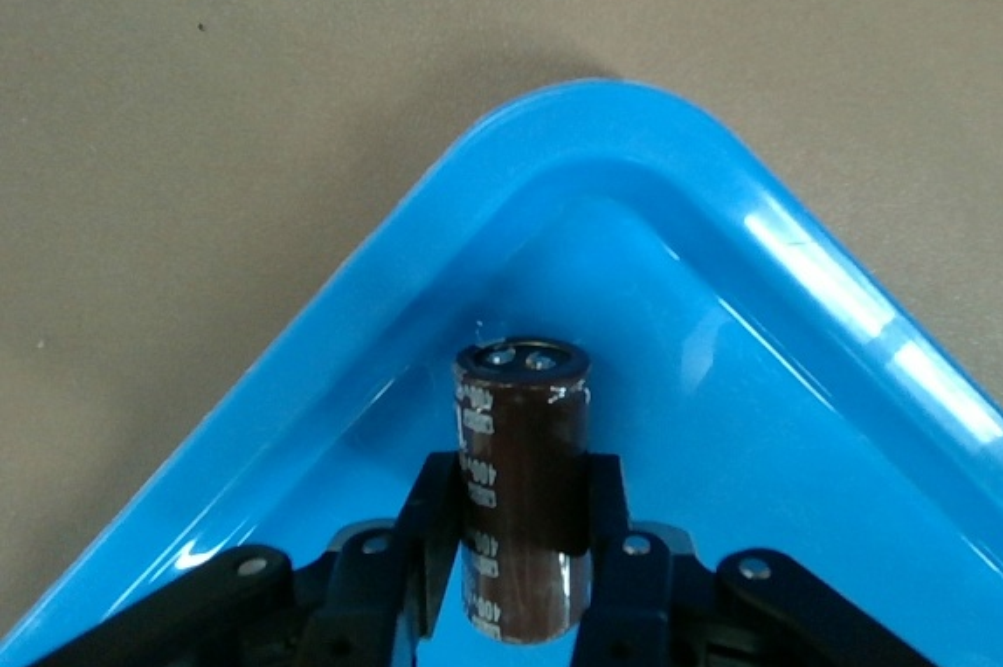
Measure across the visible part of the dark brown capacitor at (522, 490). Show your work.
True size ≈ 2.5 cm
Edges: (466, 492), (585, 488)
Apparent size = √((585 − 466)² + (492 − 488)²) = 119 px
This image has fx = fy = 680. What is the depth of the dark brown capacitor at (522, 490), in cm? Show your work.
Distance from the camera = focal length × true size ÷ apparent size = 680 × 2.5 ÷ 119 = 14.3 cm
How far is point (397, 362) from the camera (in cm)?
15.7
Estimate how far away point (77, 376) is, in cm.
16.8
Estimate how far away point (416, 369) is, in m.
0.161
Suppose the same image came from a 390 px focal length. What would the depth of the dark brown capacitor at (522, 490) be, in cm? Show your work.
Distance from the camera = focal length × true size ÷ apparent size = 390 × 2.5 ÷ 119 = 8.2 cm
